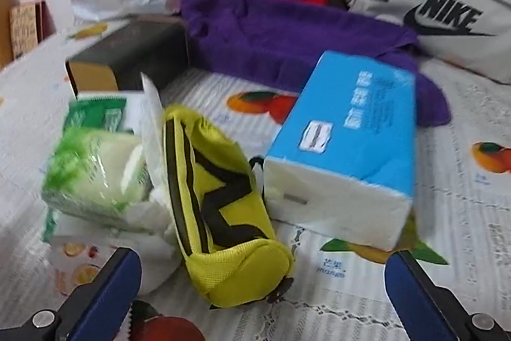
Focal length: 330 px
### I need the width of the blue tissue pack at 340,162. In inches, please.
3.3 in

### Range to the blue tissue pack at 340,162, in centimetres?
17.7 cm

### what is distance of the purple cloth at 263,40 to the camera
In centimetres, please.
42.6 cm

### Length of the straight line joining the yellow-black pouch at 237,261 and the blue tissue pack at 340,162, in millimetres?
81 mm

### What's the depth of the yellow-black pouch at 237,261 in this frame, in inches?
5.2 in

